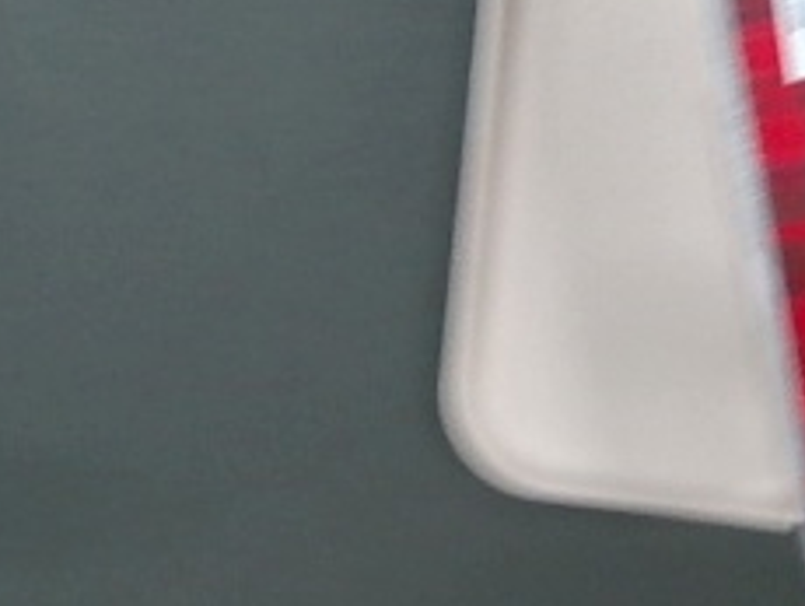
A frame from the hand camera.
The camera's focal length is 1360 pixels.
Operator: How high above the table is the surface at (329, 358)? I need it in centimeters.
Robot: 0.0
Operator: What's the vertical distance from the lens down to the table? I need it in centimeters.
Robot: 41.4
